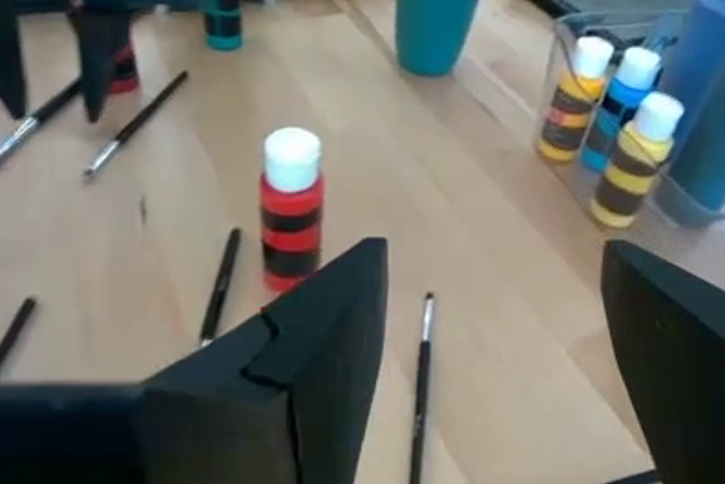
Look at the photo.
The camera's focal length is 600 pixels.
Input: Would you mind estimating how wide the yellow paint bottle near (x=641, y=150) is?
Output: The yellow paint bottle near (x=641, y=150) is roughly 1.3 inches across.
Input: How far off is the blue bottle near (x=634, y=79) from the yellow paint bottle near (x=641, y=150)?
Output: The estimated distance from the blue bottle near (x=634, y=79) to the yellow paint bottle near (x=641, y=150) is 2.8 inches.
Input: If I'm looking through this camera, how far away is the blue bottle near (x=634, y=79)?
Output: From the look of it, the blue bottle near (x=634, y=79) is 17.2 inches from the camera.
Input: Guess the length of the yellow paint bottle near (x=641, y=150).
Output: The longest side of the yellow paint bottle near (x=641, y=150) is approximately 4.1 inches.
Input: In this picture, how far from the camera is the yellow paint bottle near (x=641, y=150)?
Output: Seen from the camera, the yellow paint bottle near (x=641, y=150) lies at a depth of 15.4 inches.
